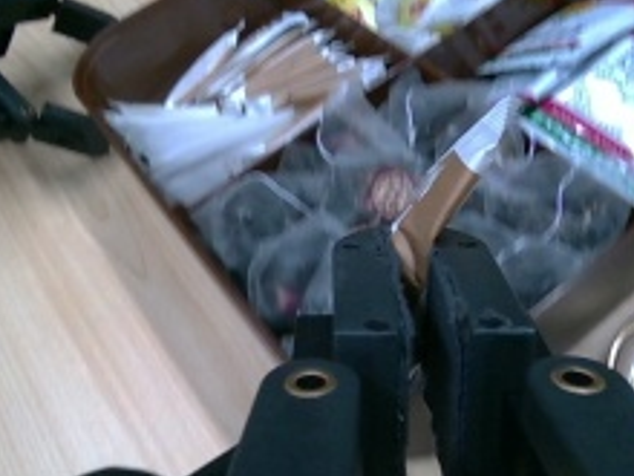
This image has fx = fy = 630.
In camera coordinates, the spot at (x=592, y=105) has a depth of 9.6 inches.
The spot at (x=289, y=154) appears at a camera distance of 10.2 inches.
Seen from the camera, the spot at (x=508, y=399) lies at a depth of 3.0 inches.
